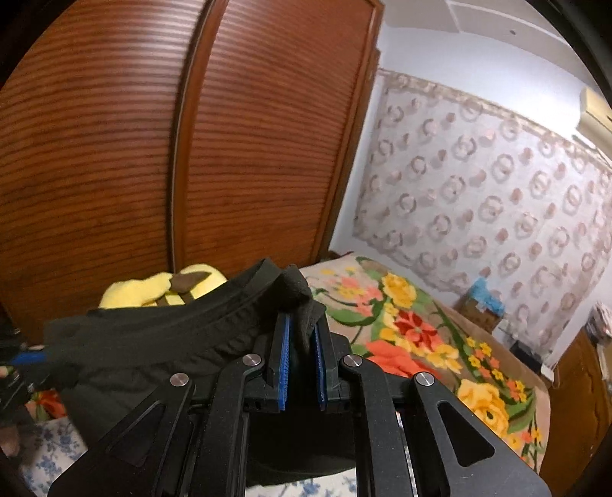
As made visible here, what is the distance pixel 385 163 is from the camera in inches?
69.01

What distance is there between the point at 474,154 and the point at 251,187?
61.87 inches

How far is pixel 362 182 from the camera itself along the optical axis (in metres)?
1.946

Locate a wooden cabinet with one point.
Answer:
(574, 413)

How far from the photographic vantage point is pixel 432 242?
1.627 metres

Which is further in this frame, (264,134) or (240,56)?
(264,134)

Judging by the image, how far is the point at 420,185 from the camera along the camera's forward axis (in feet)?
5.236

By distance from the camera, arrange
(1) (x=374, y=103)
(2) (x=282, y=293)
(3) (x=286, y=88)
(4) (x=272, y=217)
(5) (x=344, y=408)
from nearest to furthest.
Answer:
(5) (x=344, y=408), (2) (x=282, y=293), (3) (x=286, y=88), (4) (x=272, y=217), (1) (x=374, y=103)

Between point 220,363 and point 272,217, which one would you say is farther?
point 272,217

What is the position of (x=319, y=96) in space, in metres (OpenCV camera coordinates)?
(0.074, -0.584, 0.734)

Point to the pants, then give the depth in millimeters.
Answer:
[161,337], 129 millimeters

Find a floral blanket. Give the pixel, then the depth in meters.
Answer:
(421, 337), 0.833 meters

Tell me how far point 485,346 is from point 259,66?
144.4 centimetres

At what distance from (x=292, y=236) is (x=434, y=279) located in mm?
1313

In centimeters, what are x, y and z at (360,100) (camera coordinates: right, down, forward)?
(27.6, -68.4, 87.1)

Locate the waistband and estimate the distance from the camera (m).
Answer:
(214, 306), 0.139 m

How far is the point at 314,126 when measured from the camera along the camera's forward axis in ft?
2.633

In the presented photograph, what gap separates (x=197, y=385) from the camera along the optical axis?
0.207 ft

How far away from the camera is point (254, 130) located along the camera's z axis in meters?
0.647

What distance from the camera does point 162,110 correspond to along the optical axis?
0.456 m

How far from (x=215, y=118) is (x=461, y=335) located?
1.274m
